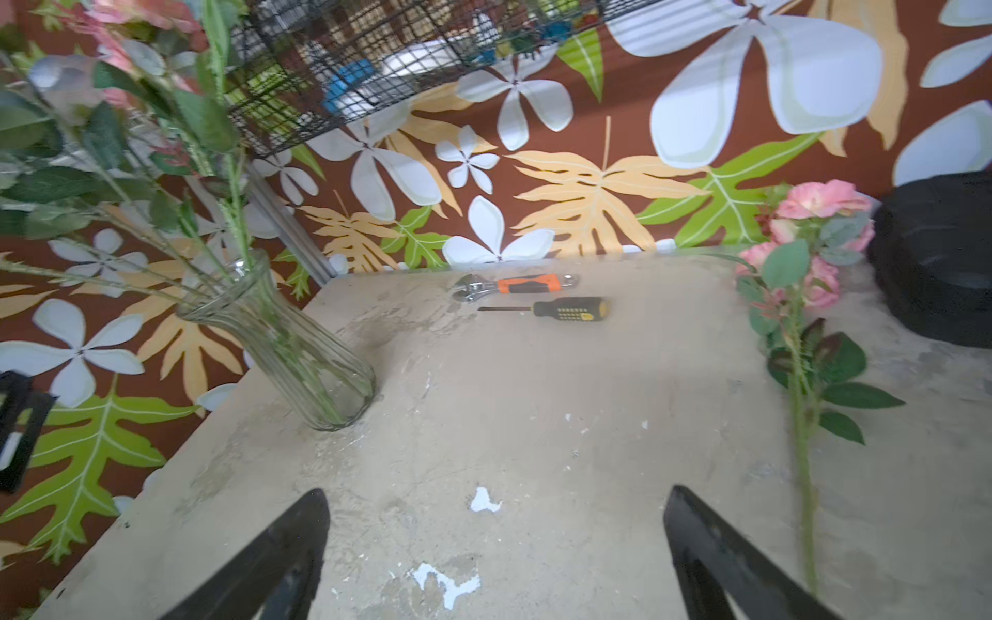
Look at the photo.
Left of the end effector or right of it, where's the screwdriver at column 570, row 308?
right
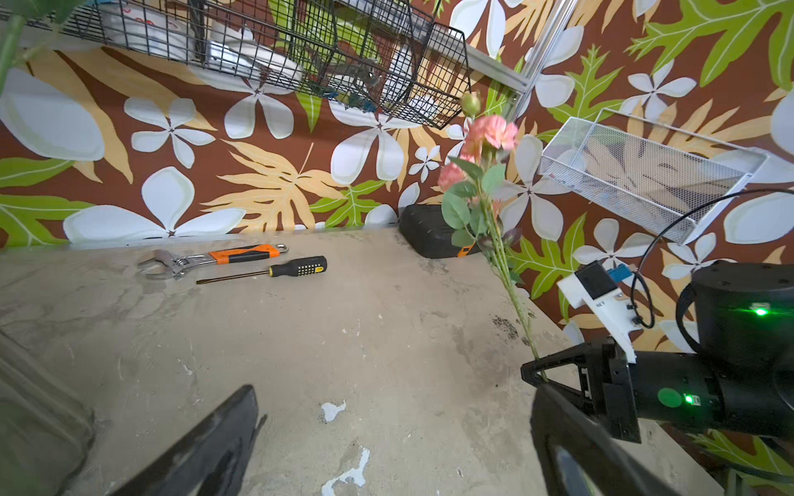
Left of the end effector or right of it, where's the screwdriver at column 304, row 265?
left
